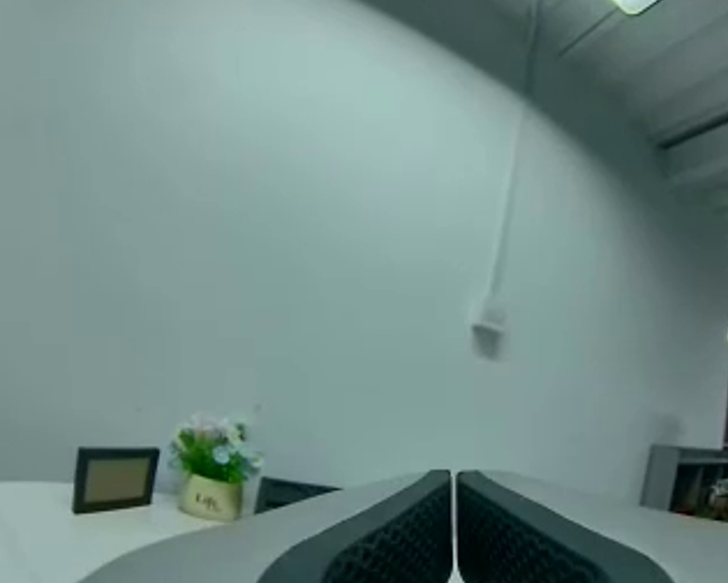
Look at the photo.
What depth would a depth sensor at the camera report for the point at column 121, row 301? approx. 0.699 metres
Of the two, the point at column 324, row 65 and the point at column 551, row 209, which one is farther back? the point at column 551, row 209
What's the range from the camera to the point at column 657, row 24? approx. 0.848 metres
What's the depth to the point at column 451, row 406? approx. 0.862 metres
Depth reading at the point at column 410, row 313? approx. 0.866 metres
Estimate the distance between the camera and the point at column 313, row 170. approx. 0.846 metres
